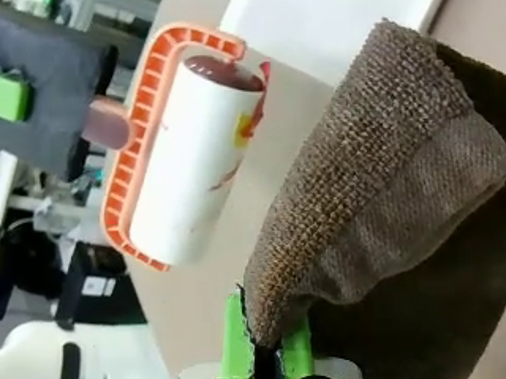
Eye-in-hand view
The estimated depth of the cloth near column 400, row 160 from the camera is 0.116 m.
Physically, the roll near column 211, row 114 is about 0.114 m in length.
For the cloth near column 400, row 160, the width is 0.036 m.
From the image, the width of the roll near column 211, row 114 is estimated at 0.043 m.
